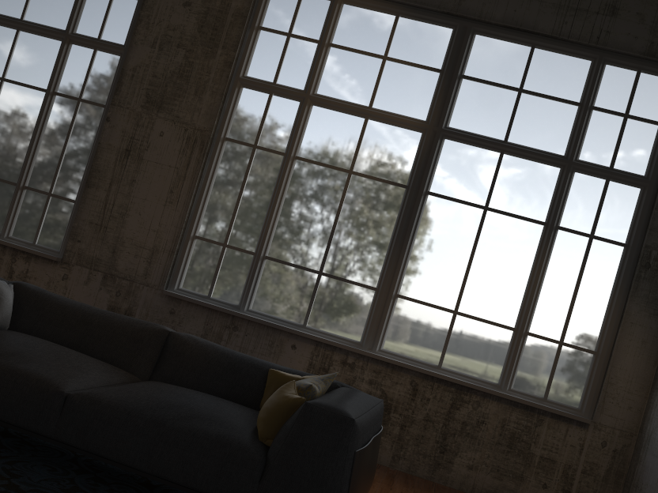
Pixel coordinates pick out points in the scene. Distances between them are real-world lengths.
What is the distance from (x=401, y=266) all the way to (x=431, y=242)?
14.5 inches

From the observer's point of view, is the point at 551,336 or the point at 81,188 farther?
the point at 81,188

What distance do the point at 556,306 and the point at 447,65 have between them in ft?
8.34

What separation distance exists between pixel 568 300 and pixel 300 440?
4025 mm

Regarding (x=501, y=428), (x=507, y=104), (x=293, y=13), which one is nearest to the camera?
(x=501, y=428)

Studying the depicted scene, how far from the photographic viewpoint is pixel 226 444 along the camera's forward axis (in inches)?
131

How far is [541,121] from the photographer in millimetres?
6699

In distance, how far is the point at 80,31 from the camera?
761 cm

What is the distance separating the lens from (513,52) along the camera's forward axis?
6.83 m

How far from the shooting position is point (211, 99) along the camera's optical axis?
23.6 ft

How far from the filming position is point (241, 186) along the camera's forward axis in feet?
23.2

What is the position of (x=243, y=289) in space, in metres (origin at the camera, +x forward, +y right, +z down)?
(6.95, -0.85, 0.43)

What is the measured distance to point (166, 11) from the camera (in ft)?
24.3

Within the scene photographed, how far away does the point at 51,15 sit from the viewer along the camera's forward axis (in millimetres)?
7692

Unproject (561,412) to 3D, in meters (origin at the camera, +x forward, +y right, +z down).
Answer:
(6.16, 2.09, 1.49)

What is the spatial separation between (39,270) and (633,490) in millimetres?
6021

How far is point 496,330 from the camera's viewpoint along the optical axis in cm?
650

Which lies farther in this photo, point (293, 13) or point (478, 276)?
point (293, 13)

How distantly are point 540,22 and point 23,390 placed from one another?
18.3ft

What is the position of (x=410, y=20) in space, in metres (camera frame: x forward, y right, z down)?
(7.04, 0.81, -2.23)

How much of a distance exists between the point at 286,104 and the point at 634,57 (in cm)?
336

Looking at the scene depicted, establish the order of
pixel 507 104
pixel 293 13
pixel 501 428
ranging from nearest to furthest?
pixel 501 428 → pixel 507 104 → pixel 293 13

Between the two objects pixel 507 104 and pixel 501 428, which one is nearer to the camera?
pixel 501 428
